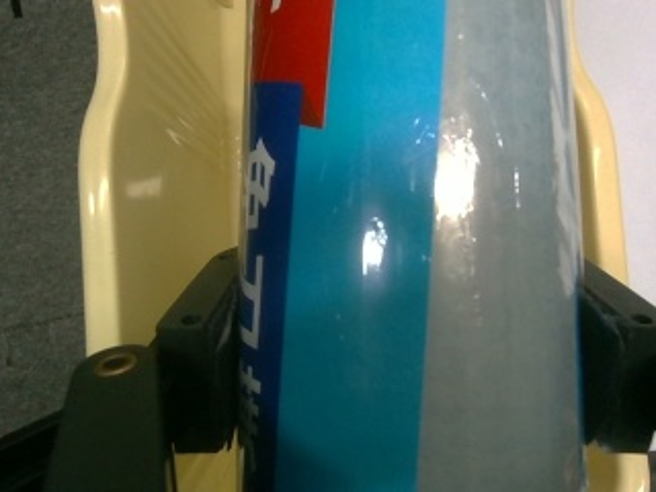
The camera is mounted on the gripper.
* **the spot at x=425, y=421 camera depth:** 6 centimeters.
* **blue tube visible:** Yes.
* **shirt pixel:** Not in view.
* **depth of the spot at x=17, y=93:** 112 centimeters.
